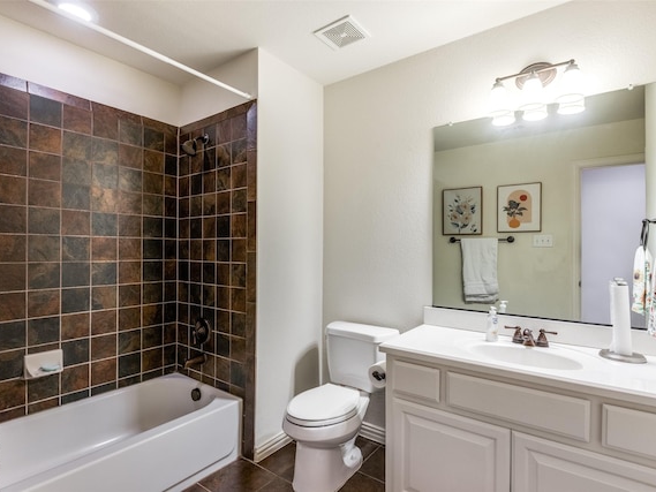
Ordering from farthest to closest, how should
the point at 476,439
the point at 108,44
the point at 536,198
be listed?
the point at 108,44
the point at 536,198
the point at 476,439

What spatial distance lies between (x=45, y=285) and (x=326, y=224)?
1749mm

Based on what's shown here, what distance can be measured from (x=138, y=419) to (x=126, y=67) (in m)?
2.38

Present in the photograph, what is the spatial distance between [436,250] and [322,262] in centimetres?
85

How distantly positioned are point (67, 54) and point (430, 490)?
303 centimetres

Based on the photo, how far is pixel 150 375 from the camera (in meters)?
2.51

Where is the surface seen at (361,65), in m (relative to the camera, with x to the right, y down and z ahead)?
(0.22, -1.17, 2.30)

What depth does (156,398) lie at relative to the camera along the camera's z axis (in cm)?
245

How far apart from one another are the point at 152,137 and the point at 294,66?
1.13 metres

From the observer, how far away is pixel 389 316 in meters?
2.28

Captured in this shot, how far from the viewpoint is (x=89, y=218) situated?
7.22 ft

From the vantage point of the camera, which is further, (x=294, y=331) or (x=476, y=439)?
(x=294, y=331)

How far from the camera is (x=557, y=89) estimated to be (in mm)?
1746

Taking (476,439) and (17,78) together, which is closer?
(476,439)

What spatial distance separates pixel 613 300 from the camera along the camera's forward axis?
1.48m

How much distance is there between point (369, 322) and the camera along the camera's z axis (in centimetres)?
236

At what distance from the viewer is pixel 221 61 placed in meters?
2.32

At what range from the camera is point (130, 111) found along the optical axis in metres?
2.41

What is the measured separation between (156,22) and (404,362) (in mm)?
2161

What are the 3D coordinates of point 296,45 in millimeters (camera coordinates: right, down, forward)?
(-183, -1179, 2081)

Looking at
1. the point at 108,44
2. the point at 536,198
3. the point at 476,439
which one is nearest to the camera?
the point at 476,439

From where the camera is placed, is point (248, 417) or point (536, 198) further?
point (248, 417)

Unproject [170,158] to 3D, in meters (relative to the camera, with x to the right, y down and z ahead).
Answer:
(-1.18, -0.65, 2.63)
